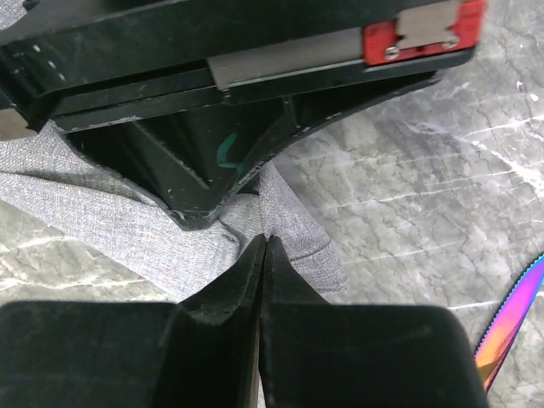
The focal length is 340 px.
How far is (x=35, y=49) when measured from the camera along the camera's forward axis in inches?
2.40

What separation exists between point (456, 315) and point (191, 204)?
17.5 centimetres

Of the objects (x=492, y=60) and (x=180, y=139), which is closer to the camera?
(x=180, y=139)

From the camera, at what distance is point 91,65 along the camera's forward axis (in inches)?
2.49

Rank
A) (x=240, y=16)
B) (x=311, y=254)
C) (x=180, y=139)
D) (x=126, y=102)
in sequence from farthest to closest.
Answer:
(x=311, y=254)
(x=180, y=139)
(x=126, y=102)
(x=240, y=16)

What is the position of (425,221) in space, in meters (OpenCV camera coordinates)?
(0.087, 0.010, 0.191)

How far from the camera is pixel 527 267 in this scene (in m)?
0.198

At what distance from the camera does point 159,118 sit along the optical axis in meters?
0.099

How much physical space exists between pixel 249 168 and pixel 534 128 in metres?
0.165

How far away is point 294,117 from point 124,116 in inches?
1.69

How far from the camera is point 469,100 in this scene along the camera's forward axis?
176mm

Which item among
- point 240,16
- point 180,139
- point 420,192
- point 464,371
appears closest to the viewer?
point 464,371

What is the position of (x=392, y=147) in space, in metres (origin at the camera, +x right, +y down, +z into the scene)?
(0.065, -0.030, 0.181)

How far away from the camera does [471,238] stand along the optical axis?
194 millimetres

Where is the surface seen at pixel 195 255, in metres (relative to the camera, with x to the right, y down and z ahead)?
(-0.039, 0.026, 0.176)

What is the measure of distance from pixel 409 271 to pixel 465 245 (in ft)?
0.117

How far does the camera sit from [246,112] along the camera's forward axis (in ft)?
0.332

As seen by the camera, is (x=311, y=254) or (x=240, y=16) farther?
(x=311, y=254)

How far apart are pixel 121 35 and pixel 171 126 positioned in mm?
47

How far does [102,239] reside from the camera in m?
0.182

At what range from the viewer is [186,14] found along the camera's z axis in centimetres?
5.5

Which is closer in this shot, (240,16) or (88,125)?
(240,16)
